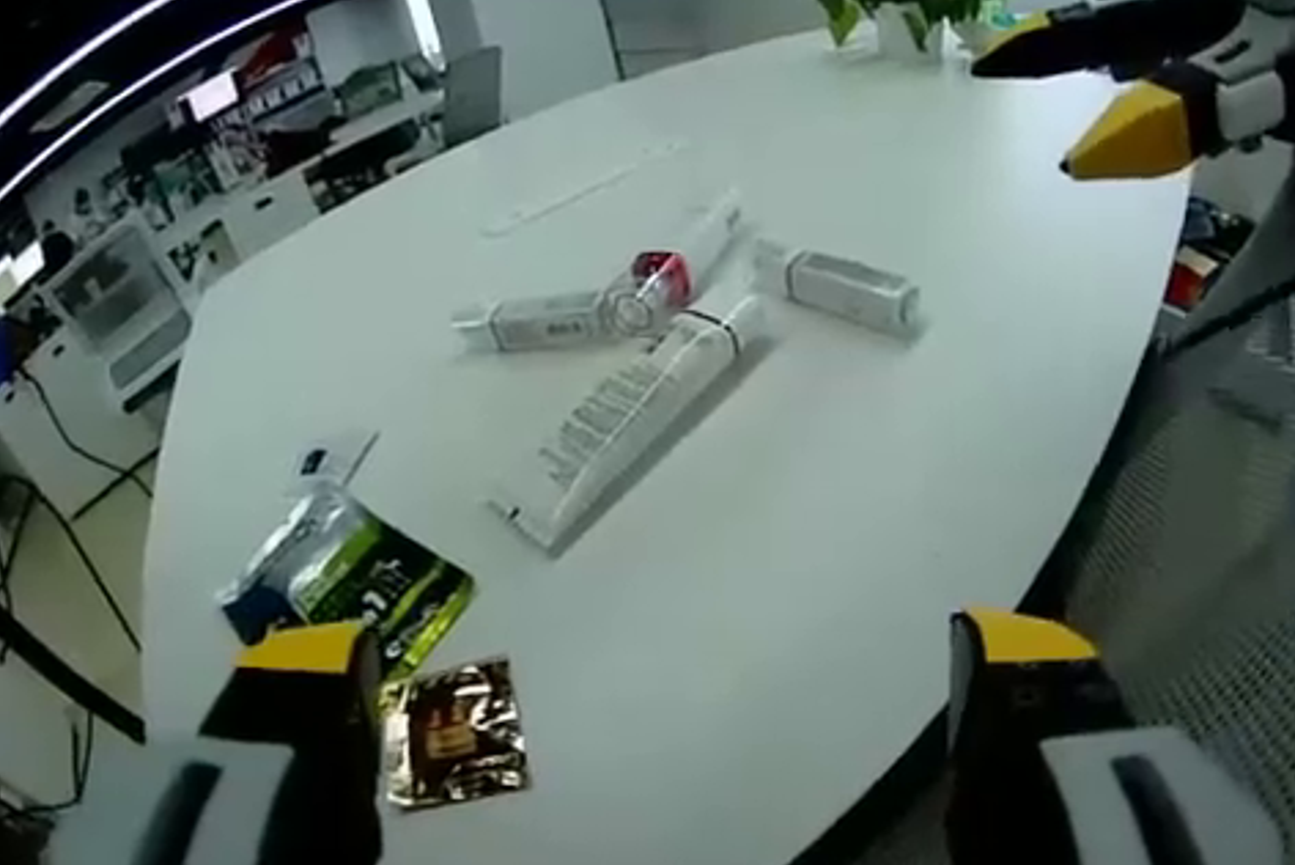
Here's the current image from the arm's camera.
If fog creeps into the image from the bottom edge, which of the short white tube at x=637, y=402 or the gold packet at x=454, y=731 is swallowed first?

The gold packet

Should the photographer's focus distance for the short white tube be set farther or nearer compared with that for the gold packet at x=454, y=731?

Farther

